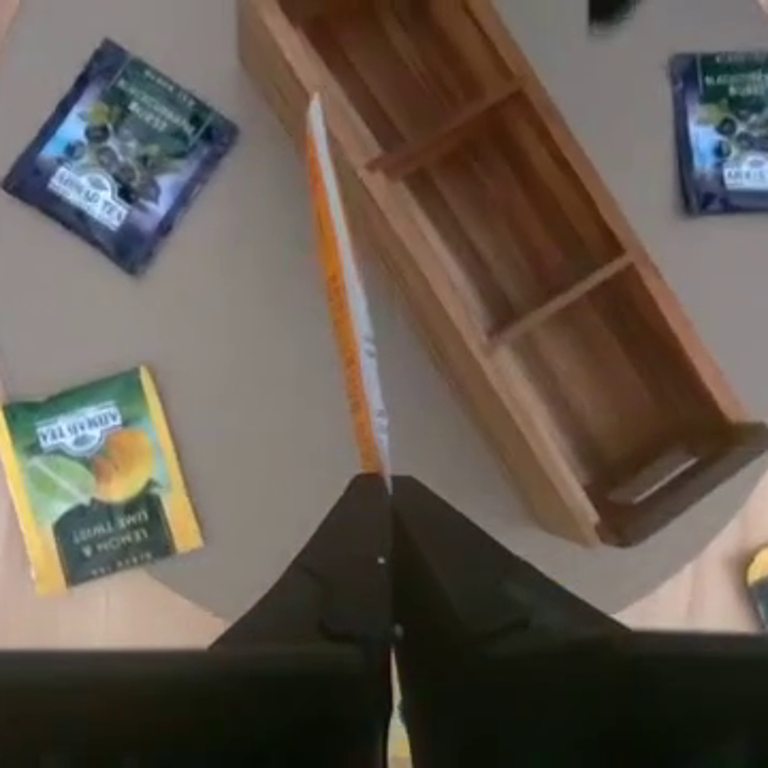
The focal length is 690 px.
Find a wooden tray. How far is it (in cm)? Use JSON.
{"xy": [489, 222], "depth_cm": 29.2}
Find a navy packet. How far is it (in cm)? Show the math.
Pixel: (116, 167)
Endpoints: (71, 228), (174, 82)
Size in the image = √((174 − 71)² + (228 − 82)²) = 179 px
Actual size ≈ 7.4 cm
Depth = focal length × actual size / size in the image = 690 × 7.4 / 179 = 28.5 cm
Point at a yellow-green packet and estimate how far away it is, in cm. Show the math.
Pixel: (86, 444)
Endpoints: (71, 390), (121, 568)
Size in the image = √((121 − 71)² + (568 − 390)²) = 185 px
Actual size ≈ 7.3 cm
Depth = focal length × actual size / size in the image = 690 × 7.3 / 185 = 27.2 cm
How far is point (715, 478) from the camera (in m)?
0.24
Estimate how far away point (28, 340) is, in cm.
27.7
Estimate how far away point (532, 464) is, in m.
0.26
